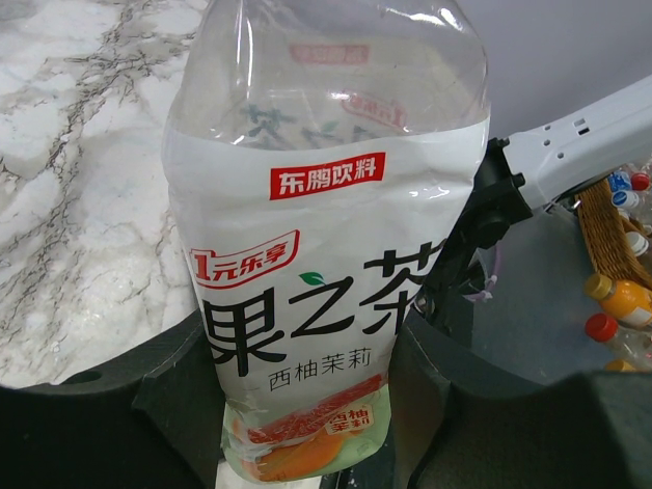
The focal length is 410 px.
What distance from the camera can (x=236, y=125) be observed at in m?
0.074

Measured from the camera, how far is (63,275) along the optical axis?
29.2 centimetres

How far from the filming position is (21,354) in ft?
0.846

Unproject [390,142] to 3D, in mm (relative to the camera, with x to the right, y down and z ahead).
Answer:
(13, -20, 82)

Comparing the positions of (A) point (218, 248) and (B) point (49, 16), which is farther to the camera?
(B) point (49, 16)

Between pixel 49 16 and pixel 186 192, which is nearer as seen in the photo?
pixel 186 192

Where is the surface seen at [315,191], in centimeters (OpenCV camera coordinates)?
(-0.2, -1.1, 8.2)

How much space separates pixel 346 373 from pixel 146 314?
23.7 centimetres

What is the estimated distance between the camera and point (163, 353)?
8.9 cm

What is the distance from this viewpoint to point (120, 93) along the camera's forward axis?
39.4 cm

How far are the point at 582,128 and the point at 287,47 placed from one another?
14.53 inches

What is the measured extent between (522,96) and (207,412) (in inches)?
27.51

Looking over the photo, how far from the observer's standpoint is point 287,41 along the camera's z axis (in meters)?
0.079

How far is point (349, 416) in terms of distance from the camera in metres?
0.138

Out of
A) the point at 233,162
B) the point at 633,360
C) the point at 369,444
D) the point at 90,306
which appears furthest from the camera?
the point at 633,360

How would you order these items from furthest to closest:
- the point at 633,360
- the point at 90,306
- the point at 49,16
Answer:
the point at 633,360 → the point at 49,16 → the point at 90,306

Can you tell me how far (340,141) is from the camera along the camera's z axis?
79mm

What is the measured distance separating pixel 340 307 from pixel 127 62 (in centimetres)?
42.8

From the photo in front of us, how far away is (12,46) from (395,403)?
44.4cm

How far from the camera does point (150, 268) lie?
1.072 feet

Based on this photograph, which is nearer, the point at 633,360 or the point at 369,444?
the point at 369,444

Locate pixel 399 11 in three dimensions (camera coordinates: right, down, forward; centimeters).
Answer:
(1.5, -4.6, 8.1)

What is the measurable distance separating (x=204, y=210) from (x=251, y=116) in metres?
0.020
